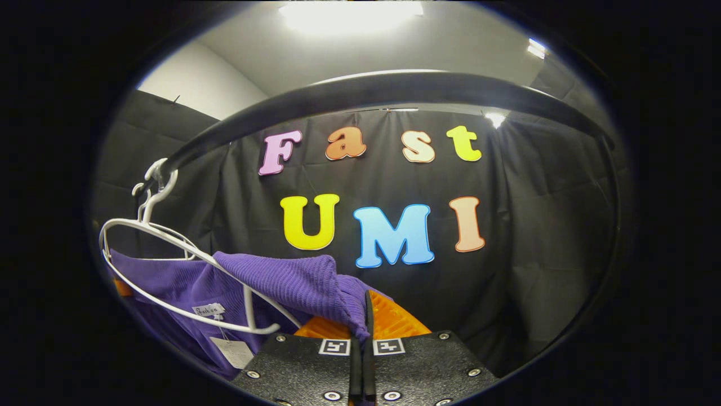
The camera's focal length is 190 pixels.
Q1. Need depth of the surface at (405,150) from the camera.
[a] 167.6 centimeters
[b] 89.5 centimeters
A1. b

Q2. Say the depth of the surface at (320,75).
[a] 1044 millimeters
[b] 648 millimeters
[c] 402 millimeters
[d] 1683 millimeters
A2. d

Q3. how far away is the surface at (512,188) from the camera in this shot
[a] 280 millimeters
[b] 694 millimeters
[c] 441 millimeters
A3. b

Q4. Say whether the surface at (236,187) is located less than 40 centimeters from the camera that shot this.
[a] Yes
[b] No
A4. b

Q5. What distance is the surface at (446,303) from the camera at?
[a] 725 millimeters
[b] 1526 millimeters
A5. a

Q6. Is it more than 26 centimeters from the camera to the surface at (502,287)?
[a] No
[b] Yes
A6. b

